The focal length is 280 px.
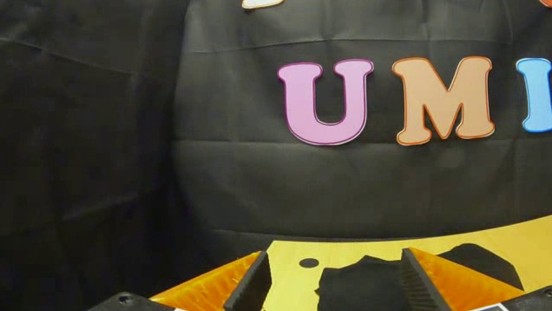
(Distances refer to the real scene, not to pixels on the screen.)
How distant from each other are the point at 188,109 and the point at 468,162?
3.200ft

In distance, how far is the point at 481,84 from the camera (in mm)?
635

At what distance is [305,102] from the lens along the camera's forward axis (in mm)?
856

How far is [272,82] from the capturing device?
88.4 centimetres

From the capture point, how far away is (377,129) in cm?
77.6

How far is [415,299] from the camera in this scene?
10.4 centimetres

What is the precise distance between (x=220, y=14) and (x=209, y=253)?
3.459 ft

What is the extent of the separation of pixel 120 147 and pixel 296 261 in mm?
588

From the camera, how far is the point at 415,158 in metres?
0.741

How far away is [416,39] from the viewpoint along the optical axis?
2.285ft

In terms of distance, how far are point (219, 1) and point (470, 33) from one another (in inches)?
37.47

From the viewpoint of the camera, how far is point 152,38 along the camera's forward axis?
2.578ft

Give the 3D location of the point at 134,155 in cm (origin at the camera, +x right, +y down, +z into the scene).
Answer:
(-42.7, 1.2, 74.8)

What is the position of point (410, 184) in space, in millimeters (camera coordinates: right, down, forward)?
(396, 109, 753)

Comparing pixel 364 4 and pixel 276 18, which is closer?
pixel 364 4

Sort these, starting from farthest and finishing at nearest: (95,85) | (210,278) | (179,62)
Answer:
(179,62) → (95,85) → (210,278)

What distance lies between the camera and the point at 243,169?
937 mm

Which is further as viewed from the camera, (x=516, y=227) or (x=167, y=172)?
(x=167, y=172)

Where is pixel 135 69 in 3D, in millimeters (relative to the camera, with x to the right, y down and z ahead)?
(-446, -273, 734)

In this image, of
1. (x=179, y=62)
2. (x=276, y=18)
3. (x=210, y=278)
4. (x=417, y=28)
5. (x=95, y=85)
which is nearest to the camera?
(x=210, y=278)

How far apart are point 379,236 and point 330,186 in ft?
0.812

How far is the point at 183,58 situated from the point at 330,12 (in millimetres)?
593

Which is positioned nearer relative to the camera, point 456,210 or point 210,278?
point 210,278
